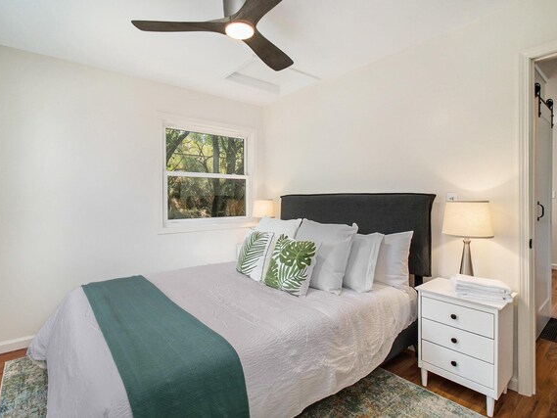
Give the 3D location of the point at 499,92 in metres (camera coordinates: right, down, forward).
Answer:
(1.52, -0.80, 2.06)

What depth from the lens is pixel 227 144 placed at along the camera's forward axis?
12.7 feet

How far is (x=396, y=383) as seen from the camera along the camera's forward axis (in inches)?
80.0

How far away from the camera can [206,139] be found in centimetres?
368

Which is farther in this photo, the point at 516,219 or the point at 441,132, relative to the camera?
the point at 441,132

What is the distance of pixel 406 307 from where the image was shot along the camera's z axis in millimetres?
2119

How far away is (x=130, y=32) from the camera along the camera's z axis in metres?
2.24

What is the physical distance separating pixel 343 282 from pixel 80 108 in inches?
111

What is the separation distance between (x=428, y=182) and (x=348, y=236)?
2.74 ft

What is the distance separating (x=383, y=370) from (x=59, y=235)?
9.71ft

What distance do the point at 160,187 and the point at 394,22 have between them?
2.64 meters

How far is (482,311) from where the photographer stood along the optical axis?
5.77ft

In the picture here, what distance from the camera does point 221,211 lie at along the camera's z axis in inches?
151

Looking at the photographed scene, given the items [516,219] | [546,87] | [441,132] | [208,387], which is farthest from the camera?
[546,87]

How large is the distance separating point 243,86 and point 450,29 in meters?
2.02

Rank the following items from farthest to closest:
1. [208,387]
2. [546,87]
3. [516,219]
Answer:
[546,87] → [516,219] → [208,387]

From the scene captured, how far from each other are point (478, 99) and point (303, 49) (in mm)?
1410

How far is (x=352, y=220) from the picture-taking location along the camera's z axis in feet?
9.02

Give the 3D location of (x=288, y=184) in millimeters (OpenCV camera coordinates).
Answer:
(120, -308, 3728)

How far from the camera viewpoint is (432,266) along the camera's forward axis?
7.93 feet

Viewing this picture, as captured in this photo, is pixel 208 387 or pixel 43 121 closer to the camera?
pixel 208 387

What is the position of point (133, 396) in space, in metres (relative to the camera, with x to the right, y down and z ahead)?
(-0.51, 0.67, 1.04)

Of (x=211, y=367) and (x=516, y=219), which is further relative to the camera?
(x=516, y=219)
